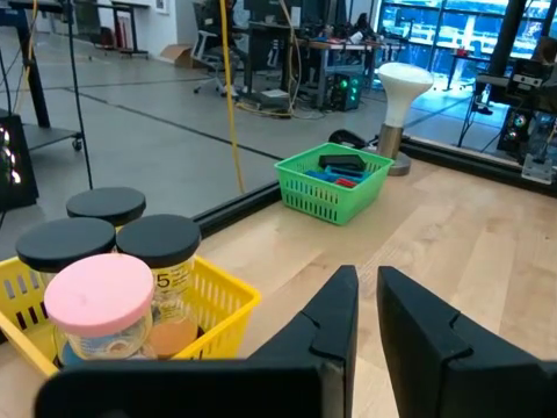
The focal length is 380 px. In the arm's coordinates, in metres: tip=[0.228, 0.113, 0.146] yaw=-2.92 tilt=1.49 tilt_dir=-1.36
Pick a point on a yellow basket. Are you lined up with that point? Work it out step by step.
Yellow basket: pixel (4, 285)
Going straight down, the gripper lands: below the picture
Gap right in the picture ≈ -0.209 m
Gap up in the picture ≈ 0.104 m
Picture right, in the arm's axes = (cos(yaw), sin(yaw)) = (cos(-2.92), sin(-2.92)) = (-0.976, -0.220)
Picture up, in the arm's axes = (-sin(yaw), cos(yaw)) = (0.220, -0.976)
Move = gap right × picture right + gap up × picture up = -0.209 × (-0.976, -0.220) + 0.104 × (0.220, -0.976) = (0.227, -0.056) m
Target = tip + move = (0.228, 0.113) + (0.227, -0.056) = (0.455, 0.057) m
Length of the move = √(0.227² + (-0.056)²) = 0.234 m
Lined up (within 0.02 m)? 0.234 ≥ 0.02, so no
